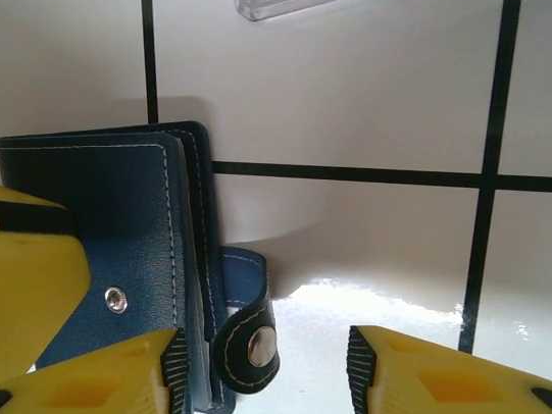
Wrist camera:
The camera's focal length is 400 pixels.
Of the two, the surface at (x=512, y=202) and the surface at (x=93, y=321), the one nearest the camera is the surface at (x=512, y=202).
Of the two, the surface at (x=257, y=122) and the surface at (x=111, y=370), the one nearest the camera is the surface at (x=111, y=370).
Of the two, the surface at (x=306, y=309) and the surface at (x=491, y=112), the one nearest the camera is the surface at (x=491, y=112).
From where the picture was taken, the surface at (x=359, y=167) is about 11.6 cm away.
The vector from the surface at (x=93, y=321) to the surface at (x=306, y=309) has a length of 7.1 cm.
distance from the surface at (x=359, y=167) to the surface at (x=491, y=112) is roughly 3.6 cm
